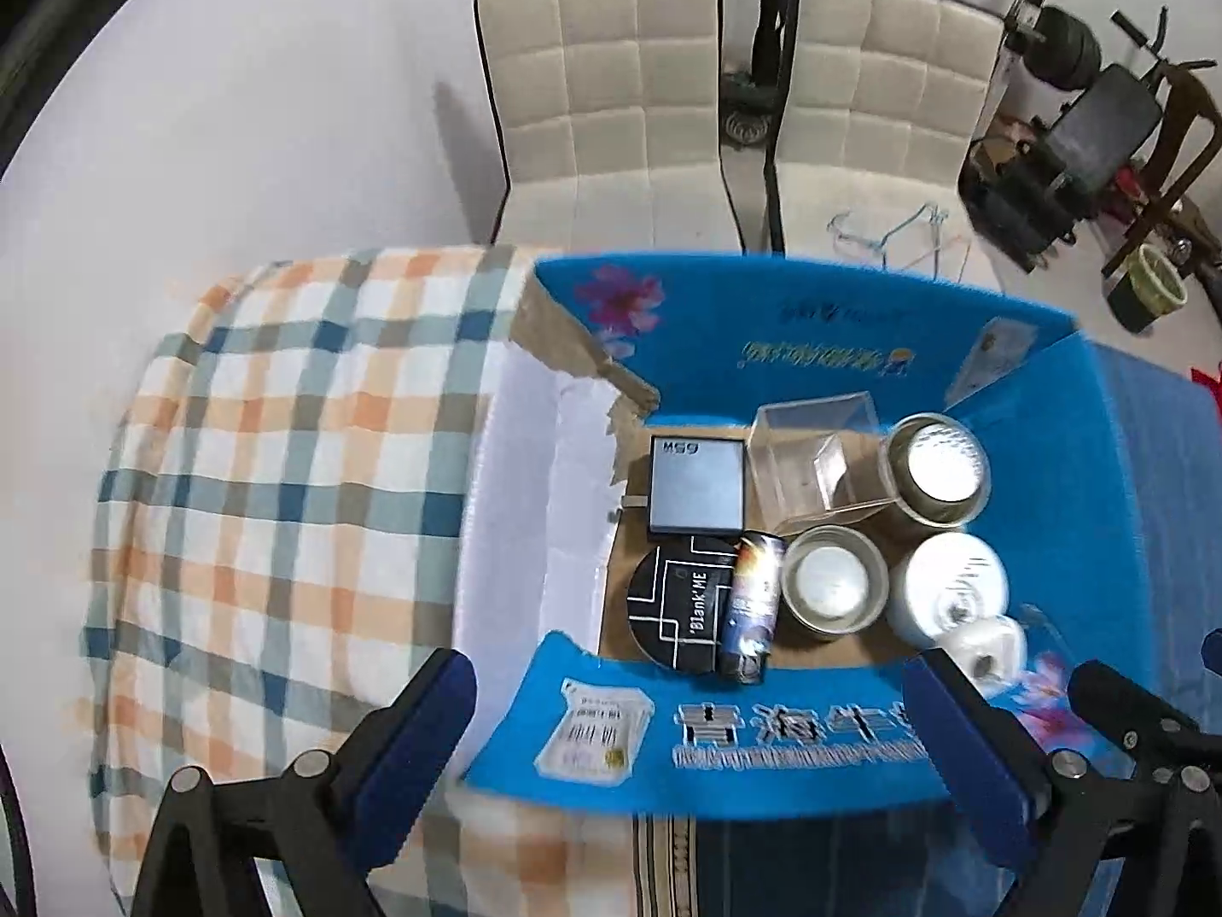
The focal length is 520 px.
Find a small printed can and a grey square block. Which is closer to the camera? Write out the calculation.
Small printed can: pixel (752, 602), depth ≈ 25.7 cm
Grey square block: pixel (696, 482), depth ≈ 28.9 cm
Comparison: 25.7 < 28.9
Answer: small printed can
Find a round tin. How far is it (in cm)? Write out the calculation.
Location: (833, 585)
Opposite edges: (804, 533), (864, 628)
Size in pixels = √((864 − 804)² + (628 − 533)²) = 112 px
True size ≈ 6.4 cm
Distance from the camera = focal length × true size ÷ size in pixels = 520 × 6.4 ÷ 112 = 29.7 cm
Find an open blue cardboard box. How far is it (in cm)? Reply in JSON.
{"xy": [769, 756], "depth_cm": 20.6}
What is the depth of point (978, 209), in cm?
133.0
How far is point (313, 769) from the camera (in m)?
0.063
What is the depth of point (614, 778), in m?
0.186
